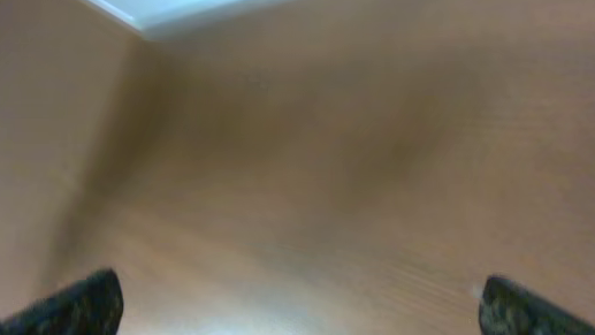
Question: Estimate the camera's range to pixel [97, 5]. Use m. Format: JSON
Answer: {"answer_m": 0.879}

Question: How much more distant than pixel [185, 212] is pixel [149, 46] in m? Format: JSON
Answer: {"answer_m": 0.272}

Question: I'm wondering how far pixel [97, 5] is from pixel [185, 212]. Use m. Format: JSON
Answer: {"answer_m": 0.626}

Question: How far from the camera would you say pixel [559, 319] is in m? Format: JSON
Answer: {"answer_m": 0.069}

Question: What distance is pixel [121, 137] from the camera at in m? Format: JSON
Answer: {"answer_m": 0.798}

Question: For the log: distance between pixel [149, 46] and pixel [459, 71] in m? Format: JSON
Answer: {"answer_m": 0.720}

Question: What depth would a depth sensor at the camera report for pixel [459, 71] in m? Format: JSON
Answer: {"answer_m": 0.366}

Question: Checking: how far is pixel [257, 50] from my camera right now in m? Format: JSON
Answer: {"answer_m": 0.587}

